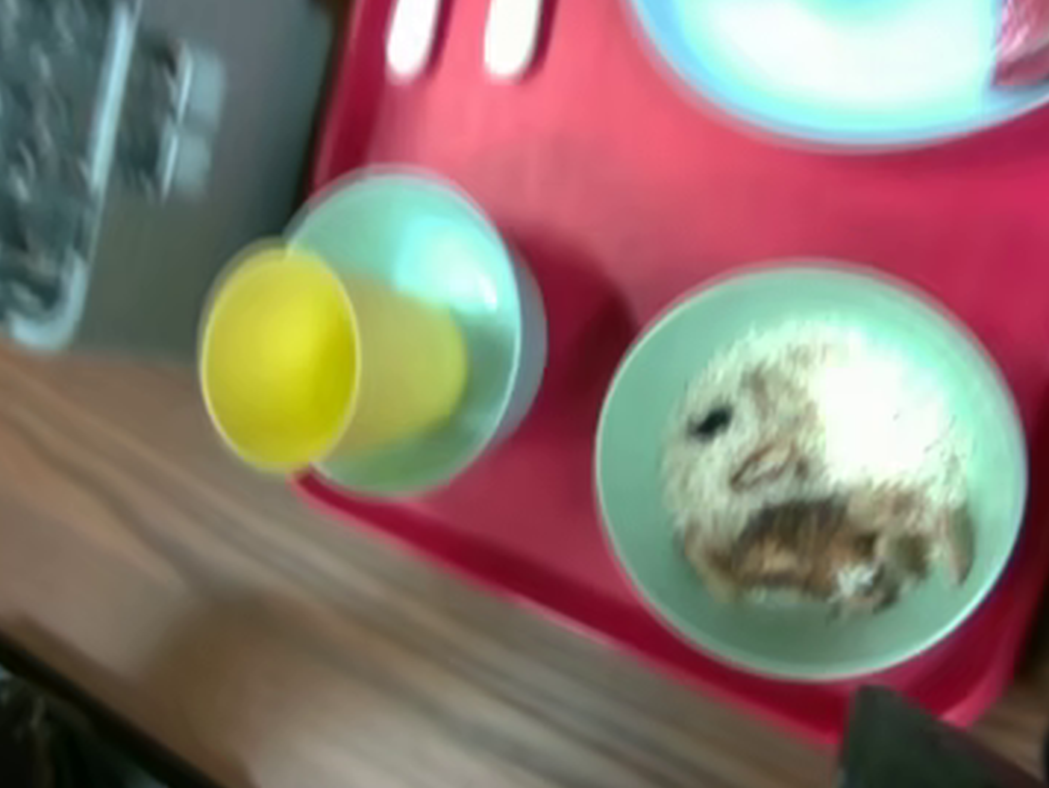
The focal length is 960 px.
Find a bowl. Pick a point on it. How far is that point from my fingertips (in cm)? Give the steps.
Where the fingertips would meet: pixel (438, 726), depth ≈ 9.5 cm
Bowl: pixel (780, 639), depth ≈ 29.2 cm
Ahead = object depth − fingertip depth = 29.2 − 9.5 = 19.7 cm
Right of the fingertips ≈ 10.4 cm
Down from the fingertips ≈ 4.6 cm
Total distance = √(ahead² + right² + down²) = √(19.7² + 10.4² + 4.6²) = 22.7 cm
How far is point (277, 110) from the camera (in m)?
0.419
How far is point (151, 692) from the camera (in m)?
0.488
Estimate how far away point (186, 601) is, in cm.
47.5
